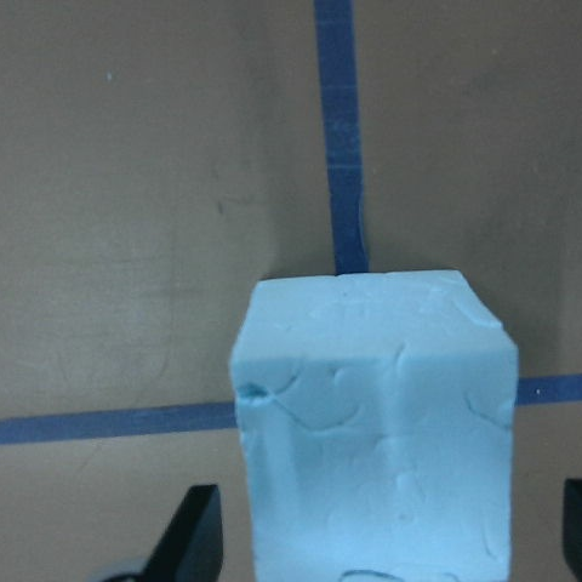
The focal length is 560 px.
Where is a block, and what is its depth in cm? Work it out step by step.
Pixel: (375, 381)
Opposite edges: (239, 426), (511, 426)
Span in the image = 511 - 239 = 272 px
Real span ≈ 5.7 cm
Depth = focal length · real span / span in the image = 560 · 5.7 / 272 = 11.7 cm
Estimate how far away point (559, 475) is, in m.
0.196
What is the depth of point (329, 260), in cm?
16.8
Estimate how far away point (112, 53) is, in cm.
14.9
